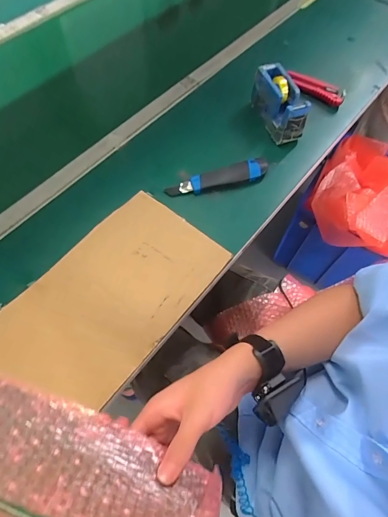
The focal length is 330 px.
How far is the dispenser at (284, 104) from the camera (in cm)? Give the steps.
Edges: (258, 66), (300, 137)
True size across the view ≈ 15.5 cm
Size in pixels = √((300 - 258)² + (137 - 66)²) = 82 px
Distance from the camera = focal length × true size / size in pixels = 330 × 15.5 / 82 = 62.4 cm
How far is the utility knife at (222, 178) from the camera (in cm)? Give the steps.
Edges: (164, 189), (267, 167)
True size across the view ≈ 18.4 cm
Size in pixels = √((267 - 164)² + (189 - 167)²) = 105 px
Distance from the camera = focal length × true size / size in pixels = 330 × 18.4 / 105 = 57.8 cm
